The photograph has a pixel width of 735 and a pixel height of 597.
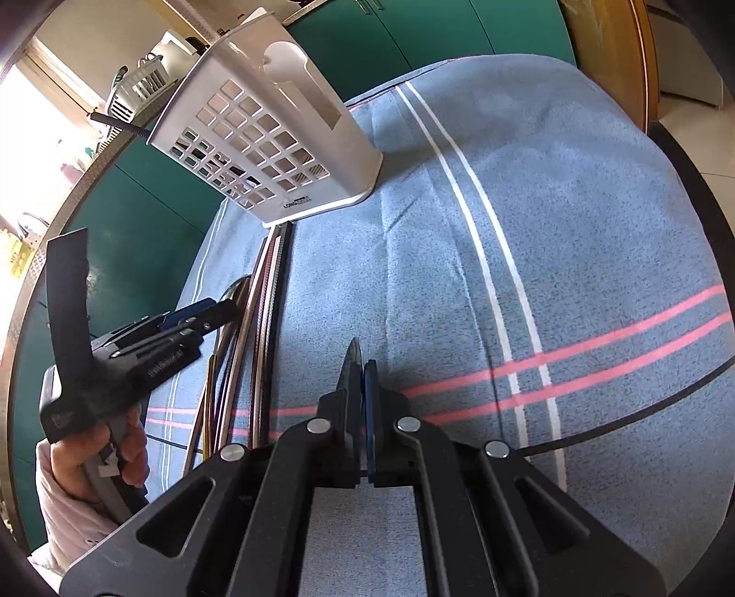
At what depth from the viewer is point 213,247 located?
335mm

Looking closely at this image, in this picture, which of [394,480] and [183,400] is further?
[183,400]

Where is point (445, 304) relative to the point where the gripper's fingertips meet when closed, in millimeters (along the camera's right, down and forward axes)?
(38, -34, 2)

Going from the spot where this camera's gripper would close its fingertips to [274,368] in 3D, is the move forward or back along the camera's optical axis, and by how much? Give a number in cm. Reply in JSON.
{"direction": "forward", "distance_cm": 4.5}

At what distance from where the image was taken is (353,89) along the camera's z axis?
117.0cm

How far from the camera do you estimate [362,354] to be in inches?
5.67

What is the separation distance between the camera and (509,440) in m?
0.088

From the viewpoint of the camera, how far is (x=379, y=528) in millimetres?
95

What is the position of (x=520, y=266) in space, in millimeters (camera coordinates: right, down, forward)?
(73, -15, 117)

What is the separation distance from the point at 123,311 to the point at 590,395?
0.735m

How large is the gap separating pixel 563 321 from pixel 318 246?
0.169 metres

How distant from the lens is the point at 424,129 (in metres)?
0.202

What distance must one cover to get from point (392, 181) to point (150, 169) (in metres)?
0.685

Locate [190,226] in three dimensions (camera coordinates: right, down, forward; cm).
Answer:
(-45.2, -18.9, 62.3)

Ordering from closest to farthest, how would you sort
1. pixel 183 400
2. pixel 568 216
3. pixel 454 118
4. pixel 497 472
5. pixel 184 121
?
pixel 497 472, pixel 568 216, pixel 184 121, pixel 454 118, pixel 183 400

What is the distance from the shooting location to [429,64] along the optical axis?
0.966 m

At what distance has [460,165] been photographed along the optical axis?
0.538ft

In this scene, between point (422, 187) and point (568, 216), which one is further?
point (422, 187)

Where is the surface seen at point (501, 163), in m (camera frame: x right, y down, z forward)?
(0.085, -0.084, 0.146)

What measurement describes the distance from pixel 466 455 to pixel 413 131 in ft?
0.769

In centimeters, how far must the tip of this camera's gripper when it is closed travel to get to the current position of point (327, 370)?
3.1

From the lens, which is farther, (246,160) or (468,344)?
(246,160)

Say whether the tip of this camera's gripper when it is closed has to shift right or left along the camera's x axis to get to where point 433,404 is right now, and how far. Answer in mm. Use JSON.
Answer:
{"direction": "right", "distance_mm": 29}

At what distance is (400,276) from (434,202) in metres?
0.053

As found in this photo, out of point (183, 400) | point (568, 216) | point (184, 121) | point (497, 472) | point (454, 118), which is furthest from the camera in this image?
point (183, 400)

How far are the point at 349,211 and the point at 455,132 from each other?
10.5 cm

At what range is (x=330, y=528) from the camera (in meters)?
0.104
